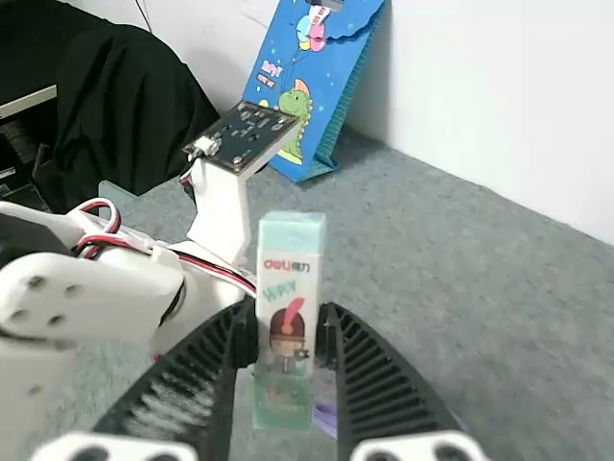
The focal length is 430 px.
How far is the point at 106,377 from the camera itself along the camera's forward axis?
44.8 centimetres

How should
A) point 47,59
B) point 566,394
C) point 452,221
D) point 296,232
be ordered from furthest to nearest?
point 47,59, point 452,221, point 566,394, point 296,232

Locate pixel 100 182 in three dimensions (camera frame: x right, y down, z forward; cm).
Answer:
(-51.7, -11.5, 103.7)

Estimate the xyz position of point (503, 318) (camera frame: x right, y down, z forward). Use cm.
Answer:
(18.8, 8.8, 43.8)

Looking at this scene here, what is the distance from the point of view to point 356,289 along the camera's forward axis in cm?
48.7

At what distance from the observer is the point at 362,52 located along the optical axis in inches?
22.32

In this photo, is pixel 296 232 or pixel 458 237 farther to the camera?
pixel 458 237

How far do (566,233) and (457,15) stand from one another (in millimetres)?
281

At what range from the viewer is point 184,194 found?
0.670 m

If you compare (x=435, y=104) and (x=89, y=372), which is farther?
(x=435, y=104)

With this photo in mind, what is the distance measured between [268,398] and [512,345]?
353 mm

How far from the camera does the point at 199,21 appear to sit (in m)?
1.015

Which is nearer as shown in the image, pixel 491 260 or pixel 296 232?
pixel 296 232

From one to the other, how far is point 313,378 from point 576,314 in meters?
0.400

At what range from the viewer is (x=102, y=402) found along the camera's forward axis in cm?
42.7

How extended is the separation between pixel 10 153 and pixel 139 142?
704mm

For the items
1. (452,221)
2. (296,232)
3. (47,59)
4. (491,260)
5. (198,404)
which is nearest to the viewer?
(198,404)

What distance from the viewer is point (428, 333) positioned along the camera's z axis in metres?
0.436

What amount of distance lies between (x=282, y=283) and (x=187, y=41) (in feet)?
3.793

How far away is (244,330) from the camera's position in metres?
0.112

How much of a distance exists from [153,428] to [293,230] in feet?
0.185

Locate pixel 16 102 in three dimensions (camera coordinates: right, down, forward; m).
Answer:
(-0.771, -0.331, 1.111)

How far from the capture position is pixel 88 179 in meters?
1.080
